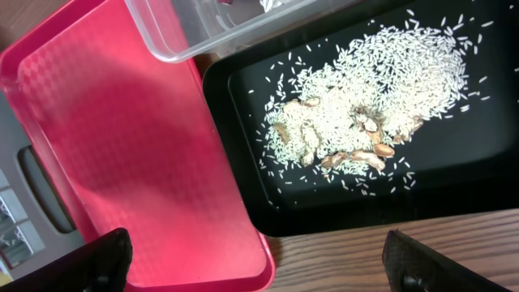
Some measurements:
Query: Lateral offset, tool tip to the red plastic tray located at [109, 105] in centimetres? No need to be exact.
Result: 19 cm left
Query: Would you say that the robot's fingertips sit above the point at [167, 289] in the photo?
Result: yes
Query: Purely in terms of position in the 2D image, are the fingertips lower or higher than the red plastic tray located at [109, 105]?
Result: lower
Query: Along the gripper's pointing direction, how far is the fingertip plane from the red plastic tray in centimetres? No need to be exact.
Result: 25 cm
